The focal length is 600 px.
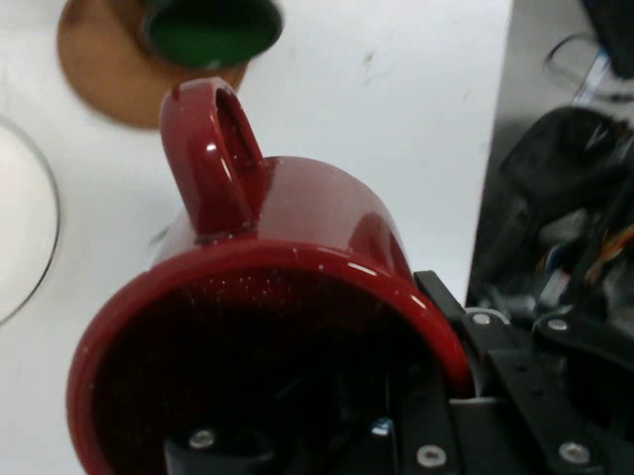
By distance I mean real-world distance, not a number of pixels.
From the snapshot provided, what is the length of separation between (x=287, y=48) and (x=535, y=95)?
0.730 metres

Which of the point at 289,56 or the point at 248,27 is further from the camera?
the point at 289,56

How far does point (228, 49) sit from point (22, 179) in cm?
18.4

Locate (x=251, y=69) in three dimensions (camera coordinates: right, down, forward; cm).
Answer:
(-5.3, -13.4, 48.2)

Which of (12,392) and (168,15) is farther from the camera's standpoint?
(12,392)

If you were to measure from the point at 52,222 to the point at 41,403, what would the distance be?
0.134 metres

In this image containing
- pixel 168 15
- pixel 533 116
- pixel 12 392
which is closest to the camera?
pixel 168 15

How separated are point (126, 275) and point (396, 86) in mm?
259

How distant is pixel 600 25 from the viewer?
1069 mm

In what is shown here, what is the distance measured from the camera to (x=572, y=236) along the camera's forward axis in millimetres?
867

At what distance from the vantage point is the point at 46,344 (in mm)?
452

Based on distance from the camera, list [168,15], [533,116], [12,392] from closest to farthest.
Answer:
1. [168,15]
2. [12,392]
3. [533,116]

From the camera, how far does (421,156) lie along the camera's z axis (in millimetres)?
476

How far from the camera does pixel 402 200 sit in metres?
0.472

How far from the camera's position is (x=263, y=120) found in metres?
0.477

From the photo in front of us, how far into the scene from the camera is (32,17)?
0.483 metres

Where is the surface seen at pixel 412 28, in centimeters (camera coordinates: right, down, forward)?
(7.7, -17.0, 49.1)

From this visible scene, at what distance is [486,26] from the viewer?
49.2 centimetres

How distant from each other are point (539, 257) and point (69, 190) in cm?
65.1

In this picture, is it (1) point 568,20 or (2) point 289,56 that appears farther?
(1) point 568,20

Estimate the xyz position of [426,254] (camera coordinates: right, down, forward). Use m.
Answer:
(0.085, 0.014, 0.466)

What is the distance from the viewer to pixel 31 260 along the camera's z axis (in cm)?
44.7

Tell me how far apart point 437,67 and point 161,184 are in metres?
0.239
